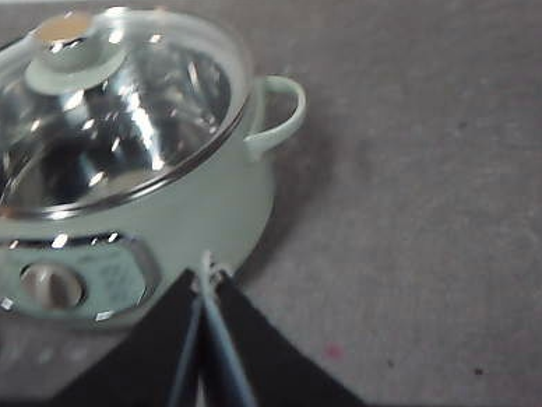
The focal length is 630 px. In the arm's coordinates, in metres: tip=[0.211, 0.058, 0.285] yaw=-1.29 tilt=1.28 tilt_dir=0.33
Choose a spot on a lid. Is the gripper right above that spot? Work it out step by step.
Lid: pixel (116, 113)
Going straight down, the gripper lands: below the picture
Gap right in the picture: about -0.107 m
Gap up in the picture: about 0.359 m
Picture right, in the arm's axes = (cos(yaw), sin(yaw)) = (cos(-1.29), sin(-1.29)) = (0.277, -0.961)
Picture up, in the arm's axes = (-sin(yaw), cos(yaw)) = (0.961, 0.277)
Move = gap right * picture right + gap up * picture up = -0.107 * (0.277, -0.961) + 0.359 * (0.961, 0.277) = (0.315, 0.202) m
New position = tip + move = (0.211, 0.058) + (0.315, 0.202) = (0.526, 0.260) m
Distance to move = sqrt(0.315^2 + 0.202^2) = 0.374 m
Lined up (within 0.02 m)? 0.374 >= 0.02, so no
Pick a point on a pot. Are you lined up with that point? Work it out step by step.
Pot: pixel (94, 155)
Going straight down, the gripper lands: below the picture
Gap right in the picture: about -0.135 m
Gap up in the picture: about 0.352 m
Picture right, in the arm's axes = (cos(yaw), sin(yaw)) = (cos(-1.29), sin(-1.29)) = (0.277, -0.961)
Picture up, in the arm's axes = (-sin(yaw), cos(yaw)) = (0.961, 0.277)
Move = gap right * picture right + gap up * picture up = -0.135 * (0.277, -0.961) + 0.352 * (0.961, 0.277) = (0.301, 0.227) m
New position = tip + move = (0.211, 0.058) + (0.301, 0.227) = (0.512, 0.285) m
Distance to move = sqrt(0.301^2 + 0.227^2) = 0.377 m
Lined up (within 0.02 m)? 0.377 >= 0.02, so no
